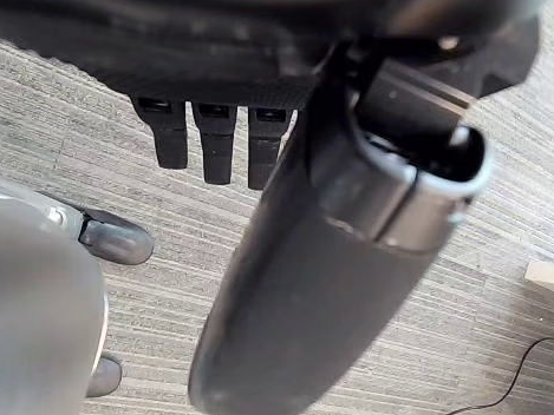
<question>Not the pixel distance, the real one: how far is point (109,160) from point (2,74)? A rough figure will do.</question>
<answer>7 inches</answer>
<question>Tell me which of point (89,112) and point (264,242) sits nearer to the lens.</question>
<answer>Point (264,242)</answer>
<question>how far is point (89,112) from point (264,242) in real life
A rough figure will do.</question>
<answer>24 inches</answer>
<question>Quick check: how far is point (265,60) from point (201,311)? A rough figure will do.</question>
<answer>26 inches</answer>
<question>Is point (486,333) or is point (265,60) the farther one from the camera?</question>
<answer>Point (486,333)</answer>
<question>Depth check: which is nearer the camera, point (2,74) or point (201,311)?</question>
<answer>Point (2,74)</answer>
